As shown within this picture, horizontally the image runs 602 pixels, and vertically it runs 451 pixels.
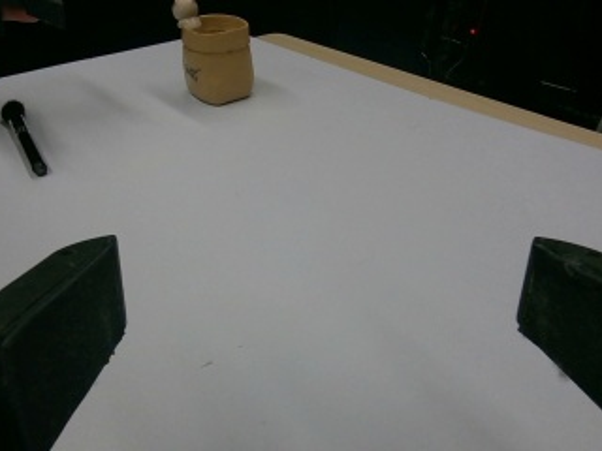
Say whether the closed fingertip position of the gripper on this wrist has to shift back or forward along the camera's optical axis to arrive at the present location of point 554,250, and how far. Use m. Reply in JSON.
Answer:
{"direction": "back", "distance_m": 0.031}

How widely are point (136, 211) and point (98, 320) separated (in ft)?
0.794

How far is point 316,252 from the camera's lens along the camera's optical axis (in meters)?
0.269

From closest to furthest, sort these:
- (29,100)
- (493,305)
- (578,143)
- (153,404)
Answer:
(153,404) < (493,305) < (578,143) < (29,100)

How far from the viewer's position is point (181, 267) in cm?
25.7

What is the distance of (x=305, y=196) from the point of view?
318 millimetres

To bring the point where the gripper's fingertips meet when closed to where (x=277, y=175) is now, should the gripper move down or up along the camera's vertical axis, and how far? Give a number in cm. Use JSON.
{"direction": "up", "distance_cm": 4.8}

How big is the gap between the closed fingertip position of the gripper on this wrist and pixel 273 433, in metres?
0.109

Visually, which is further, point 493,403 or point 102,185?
point 102,185

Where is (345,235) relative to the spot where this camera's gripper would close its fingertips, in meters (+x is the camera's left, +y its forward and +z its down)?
(-0.026, 0.170, 0.001)

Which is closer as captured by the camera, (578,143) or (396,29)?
(578,143)

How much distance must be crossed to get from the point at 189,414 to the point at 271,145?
0.255m

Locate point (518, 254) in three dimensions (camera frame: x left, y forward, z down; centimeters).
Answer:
(-14.0, 26.9, 1.9)

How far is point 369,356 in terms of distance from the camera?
0.689 ft

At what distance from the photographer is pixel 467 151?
0.374 meters

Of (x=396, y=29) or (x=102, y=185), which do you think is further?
(x=396, y=29)

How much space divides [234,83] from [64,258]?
1.310ft

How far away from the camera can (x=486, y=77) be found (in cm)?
180.1

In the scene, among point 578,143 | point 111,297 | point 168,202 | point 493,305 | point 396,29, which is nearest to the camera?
point 111,297

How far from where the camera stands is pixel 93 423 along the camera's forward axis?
0.591 feet

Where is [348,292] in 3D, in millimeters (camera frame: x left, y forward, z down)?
(-28, 243, 39)

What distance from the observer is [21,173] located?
34.1 centimetres

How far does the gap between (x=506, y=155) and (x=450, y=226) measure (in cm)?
12.8

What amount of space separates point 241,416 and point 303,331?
5.5 cm

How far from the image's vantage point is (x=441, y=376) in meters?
0.202

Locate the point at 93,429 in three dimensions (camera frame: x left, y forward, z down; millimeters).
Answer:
(93, 178, 91)

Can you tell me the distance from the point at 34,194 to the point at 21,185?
2.2 centimetres
